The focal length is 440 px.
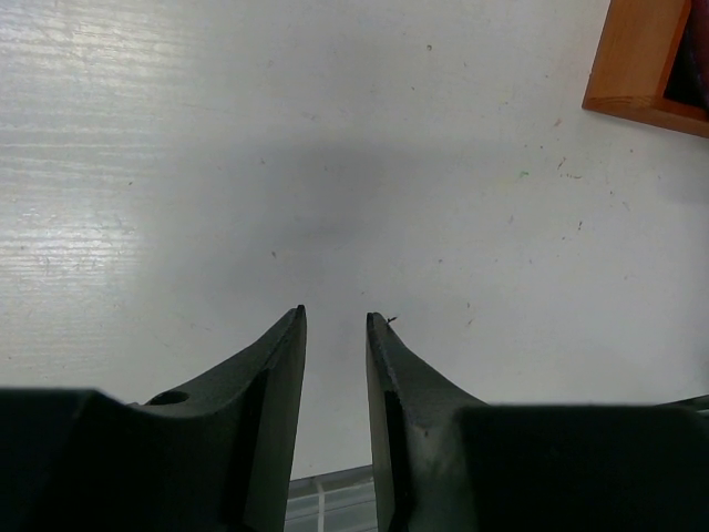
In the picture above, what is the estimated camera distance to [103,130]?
0.658ft

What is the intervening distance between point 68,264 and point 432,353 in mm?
227

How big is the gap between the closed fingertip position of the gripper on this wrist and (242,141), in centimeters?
12.1

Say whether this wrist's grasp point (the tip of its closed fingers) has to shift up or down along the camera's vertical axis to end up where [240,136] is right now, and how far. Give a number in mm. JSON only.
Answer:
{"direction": "up", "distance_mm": 85}

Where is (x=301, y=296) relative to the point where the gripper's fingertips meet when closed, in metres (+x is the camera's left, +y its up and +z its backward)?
(0.025, 0.001, -0.110)

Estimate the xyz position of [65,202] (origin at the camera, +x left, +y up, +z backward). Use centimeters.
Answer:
(13.7, 3.2, -20.4)

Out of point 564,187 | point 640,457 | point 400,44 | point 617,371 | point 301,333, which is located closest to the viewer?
point 640,457

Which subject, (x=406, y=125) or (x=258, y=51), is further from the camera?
(x=406, y=125)

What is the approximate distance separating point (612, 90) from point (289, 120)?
199mm

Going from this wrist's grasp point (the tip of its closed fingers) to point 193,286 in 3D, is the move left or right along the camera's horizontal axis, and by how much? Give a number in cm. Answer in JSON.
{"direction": "left", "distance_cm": 8.1}

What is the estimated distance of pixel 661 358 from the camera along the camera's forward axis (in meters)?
0.399

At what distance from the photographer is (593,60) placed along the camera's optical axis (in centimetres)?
27.4

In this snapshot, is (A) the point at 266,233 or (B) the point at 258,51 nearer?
(B) the point at 258,51

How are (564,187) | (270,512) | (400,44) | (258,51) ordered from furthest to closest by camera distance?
(564,187) → (400,44) → (258,51) → (270,512)

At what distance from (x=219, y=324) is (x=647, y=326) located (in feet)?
1.179

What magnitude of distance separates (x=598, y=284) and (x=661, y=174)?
9.4 cm

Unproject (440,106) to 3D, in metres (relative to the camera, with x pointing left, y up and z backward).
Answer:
(-0.051, 0.094, -0.251)

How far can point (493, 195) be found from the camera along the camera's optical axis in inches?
11.08

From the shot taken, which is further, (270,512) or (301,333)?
(301,333)

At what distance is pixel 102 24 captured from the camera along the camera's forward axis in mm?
188

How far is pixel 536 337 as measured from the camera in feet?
1.101

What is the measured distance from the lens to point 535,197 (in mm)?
293

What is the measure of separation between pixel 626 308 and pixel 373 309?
23.0cm

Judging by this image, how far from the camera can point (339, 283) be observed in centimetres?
26.5

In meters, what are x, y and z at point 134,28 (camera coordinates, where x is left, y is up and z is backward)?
(0.098, 0.108, -0.192)

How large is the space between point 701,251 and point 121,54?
44.8cm

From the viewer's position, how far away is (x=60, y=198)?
203mm
